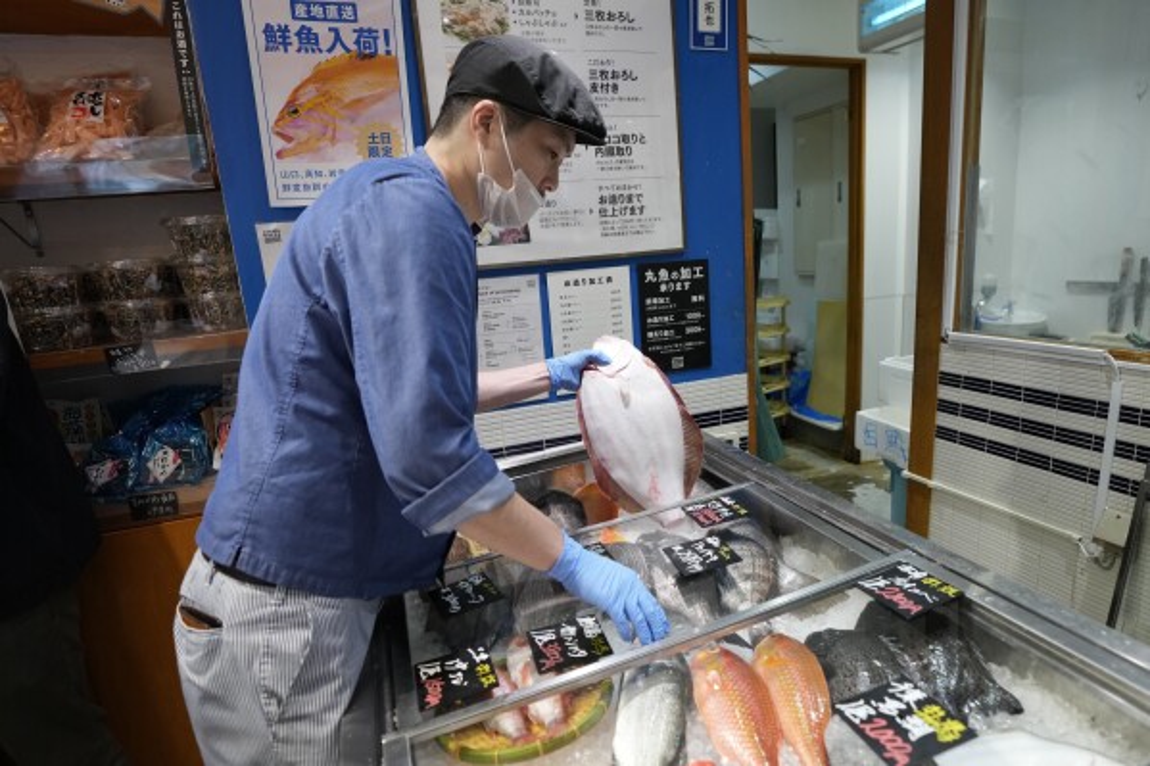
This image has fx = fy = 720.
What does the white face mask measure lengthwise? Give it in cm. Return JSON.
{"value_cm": 17.1}
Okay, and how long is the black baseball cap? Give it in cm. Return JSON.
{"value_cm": 22.9}
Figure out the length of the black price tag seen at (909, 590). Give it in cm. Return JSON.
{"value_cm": 13.7}
